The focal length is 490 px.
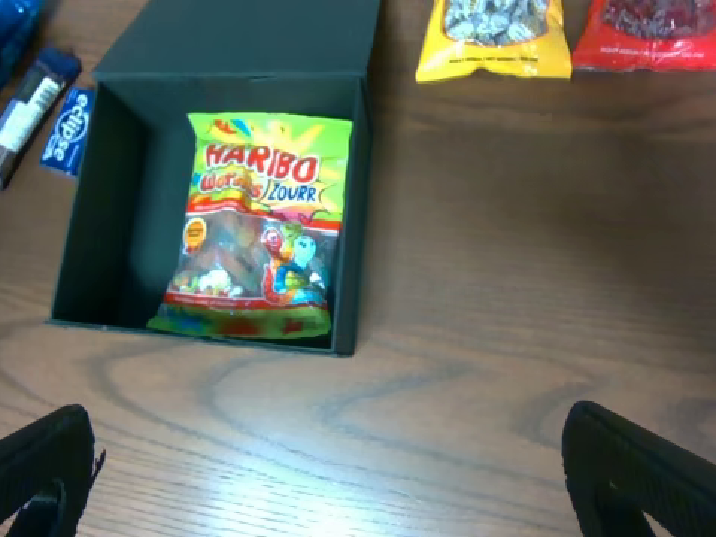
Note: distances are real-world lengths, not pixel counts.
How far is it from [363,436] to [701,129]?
330 millimetres

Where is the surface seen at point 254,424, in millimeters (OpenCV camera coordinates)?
(-78, 117, 359)

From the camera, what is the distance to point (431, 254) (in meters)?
0.369

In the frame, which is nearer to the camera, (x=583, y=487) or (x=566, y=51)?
(x=583, y=487)

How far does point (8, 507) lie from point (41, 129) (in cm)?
45.9

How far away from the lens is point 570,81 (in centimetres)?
38.3

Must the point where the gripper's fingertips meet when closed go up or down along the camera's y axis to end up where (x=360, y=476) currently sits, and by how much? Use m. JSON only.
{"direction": "down", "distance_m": 0.114}

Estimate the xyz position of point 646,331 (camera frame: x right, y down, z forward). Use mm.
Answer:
(196, 43, 344)

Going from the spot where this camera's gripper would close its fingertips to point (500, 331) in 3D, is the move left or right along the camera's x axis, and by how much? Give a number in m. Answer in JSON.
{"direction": "right", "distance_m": 0.108}

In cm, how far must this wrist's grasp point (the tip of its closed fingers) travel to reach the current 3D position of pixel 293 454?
28.0

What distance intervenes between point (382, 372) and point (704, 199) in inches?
10.14

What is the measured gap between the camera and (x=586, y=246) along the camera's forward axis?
35.9cm

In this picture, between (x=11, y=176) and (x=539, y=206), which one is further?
(x=11, y=176)

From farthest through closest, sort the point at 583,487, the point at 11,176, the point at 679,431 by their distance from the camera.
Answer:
the point at 11,176 > the point at 679,431 > the point at 583,487

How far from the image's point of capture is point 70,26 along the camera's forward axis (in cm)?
44.5

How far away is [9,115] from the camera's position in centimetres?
39.9

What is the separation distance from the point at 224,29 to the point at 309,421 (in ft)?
0.983

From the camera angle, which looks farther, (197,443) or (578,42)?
(578,42)

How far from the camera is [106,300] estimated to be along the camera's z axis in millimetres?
368

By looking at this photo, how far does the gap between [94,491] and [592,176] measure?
0.448 meters

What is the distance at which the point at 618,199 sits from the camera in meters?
0.362

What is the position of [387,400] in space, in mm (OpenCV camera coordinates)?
(20, 95, 353)

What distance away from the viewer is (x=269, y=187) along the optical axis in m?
0.368

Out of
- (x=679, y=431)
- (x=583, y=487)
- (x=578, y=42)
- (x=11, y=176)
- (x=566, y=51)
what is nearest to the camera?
(x=583, y=487)

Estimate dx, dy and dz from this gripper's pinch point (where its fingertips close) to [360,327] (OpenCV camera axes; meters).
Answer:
(0.009, 0.010, 0.269)

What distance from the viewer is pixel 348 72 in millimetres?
313

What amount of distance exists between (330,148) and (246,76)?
0.075 meters
